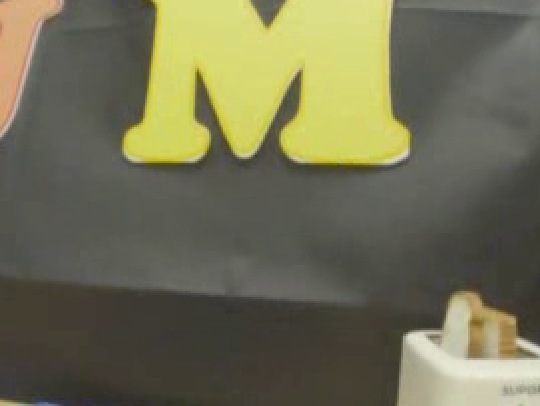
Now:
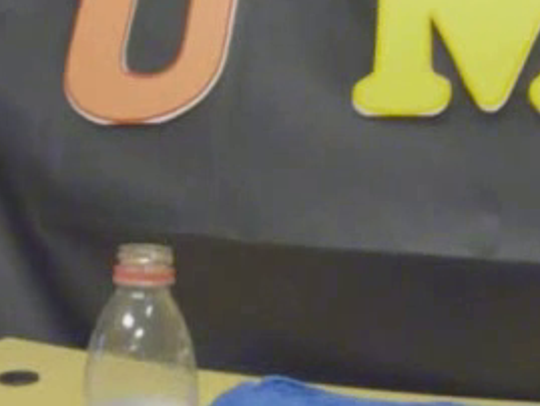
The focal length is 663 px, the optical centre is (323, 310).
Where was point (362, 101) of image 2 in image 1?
[131, 148]
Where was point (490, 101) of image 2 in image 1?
[244, 148]
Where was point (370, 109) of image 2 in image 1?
[137, 156]
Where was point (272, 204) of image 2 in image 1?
[48, 243]
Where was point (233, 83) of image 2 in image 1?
[23, 129]
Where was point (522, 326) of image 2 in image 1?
[272, 358]
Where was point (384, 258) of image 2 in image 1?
[144, 294]
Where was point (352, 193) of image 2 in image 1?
[117, 234]
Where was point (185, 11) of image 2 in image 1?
out of view
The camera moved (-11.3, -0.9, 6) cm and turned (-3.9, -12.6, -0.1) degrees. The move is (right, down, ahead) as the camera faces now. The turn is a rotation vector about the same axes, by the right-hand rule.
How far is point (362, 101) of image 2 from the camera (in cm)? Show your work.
Match in image 1: (131, 148)
Lens distortion: too large to triangulate
Depth by eye ≈ 75.0 cm
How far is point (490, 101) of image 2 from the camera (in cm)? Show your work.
Match in image 1: (244, 148)
Lens distortion: too large to triangulate
Depth by eye ≈ 68.5 cm
